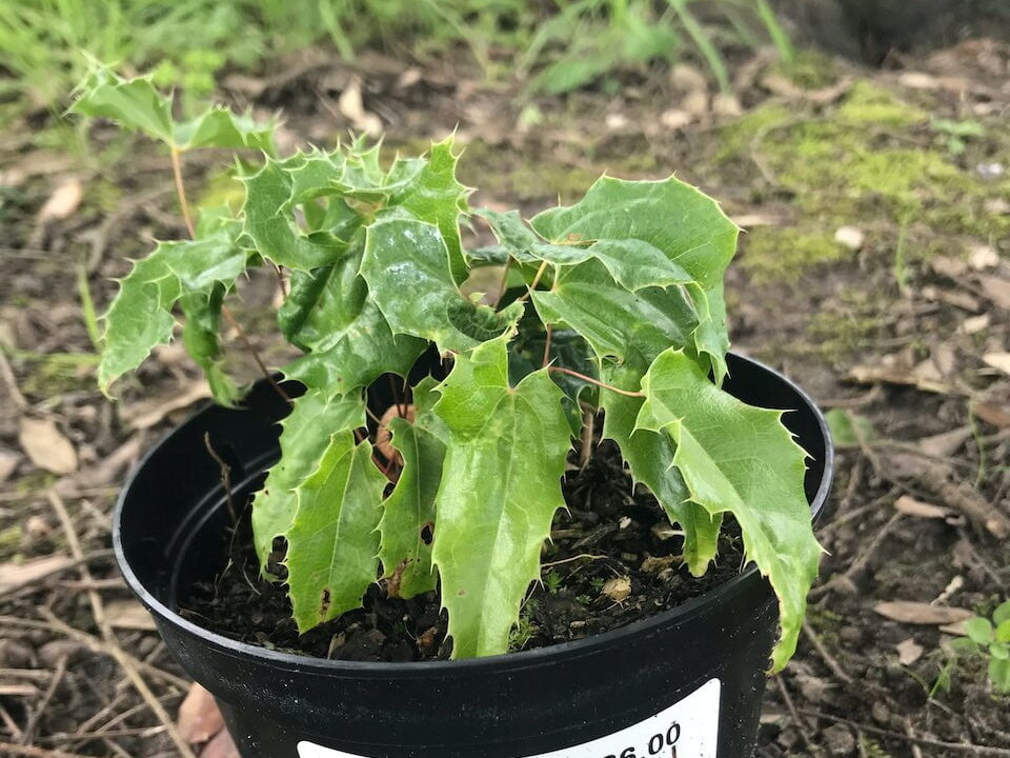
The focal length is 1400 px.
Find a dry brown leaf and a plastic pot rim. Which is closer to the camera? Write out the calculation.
Dry brown leaf: pixel (894, 378), depth ≈ 53.9 cm
Plastic pot rim: pixel (455, 664), depth ≈ 31.4 cm
Comparison: 31.4 < 53.9
Closer: plastic pot rim
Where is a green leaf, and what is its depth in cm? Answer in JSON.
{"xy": [741, 479], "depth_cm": 32.1}
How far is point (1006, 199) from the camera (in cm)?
62.9
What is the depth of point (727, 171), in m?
0.695
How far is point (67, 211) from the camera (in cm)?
68.1
